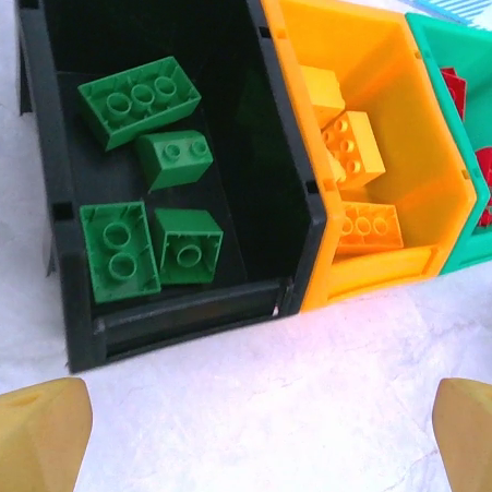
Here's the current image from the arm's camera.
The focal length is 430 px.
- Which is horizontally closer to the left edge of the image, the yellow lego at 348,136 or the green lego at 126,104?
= the green lego
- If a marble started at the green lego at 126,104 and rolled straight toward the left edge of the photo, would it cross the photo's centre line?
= no
